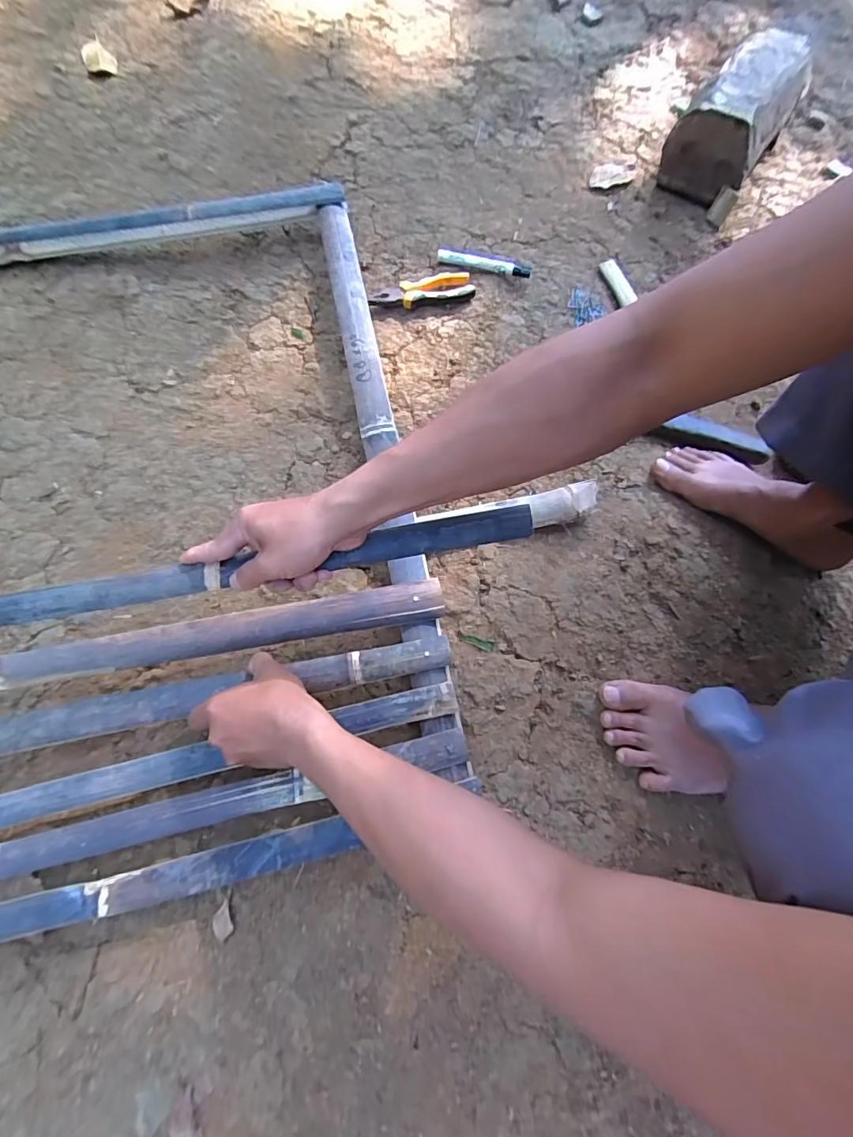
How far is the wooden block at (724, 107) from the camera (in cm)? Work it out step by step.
Edges: (798, 34), (678, 195)
Physical span: about 33.1 cm
Span in pixels = sqrt((798 - 678)^2 + (195 - 34)^2) = 201 px
Focal length: about 480 px
Depth = focal length * physical span / span in pixels = 480 * 33.1 / 201 = 79.0 cm
